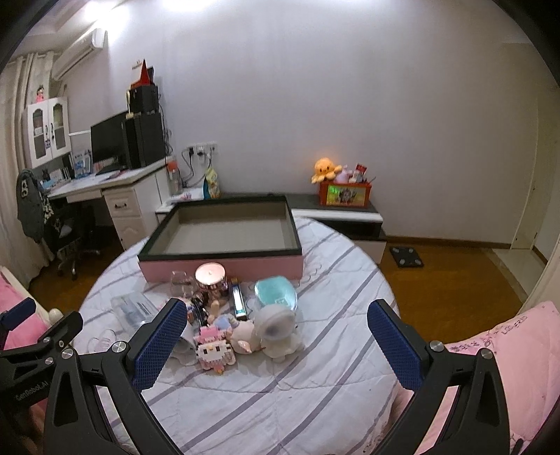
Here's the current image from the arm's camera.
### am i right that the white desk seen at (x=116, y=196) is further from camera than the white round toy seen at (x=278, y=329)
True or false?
True.

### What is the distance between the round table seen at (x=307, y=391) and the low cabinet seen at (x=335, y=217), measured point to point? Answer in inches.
43.6 inches.

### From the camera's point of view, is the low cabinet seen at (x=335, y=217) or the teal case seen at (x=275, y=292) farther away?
The low cabinet.

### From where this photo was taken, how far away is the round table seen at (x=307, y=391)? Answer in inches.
7.5 inches.

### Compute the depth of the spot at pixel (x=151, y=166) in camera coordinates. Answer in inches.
46.5 inches.

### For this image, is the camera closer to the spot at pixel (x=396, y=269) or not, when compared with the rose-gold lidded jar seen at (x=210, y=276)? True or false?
False.

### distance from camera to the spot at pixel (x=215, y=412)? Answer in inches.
6.5 inches.

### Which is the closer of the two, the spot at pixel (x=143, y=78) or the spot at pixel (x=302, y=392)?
The spot at pixel (x=302, y=392).

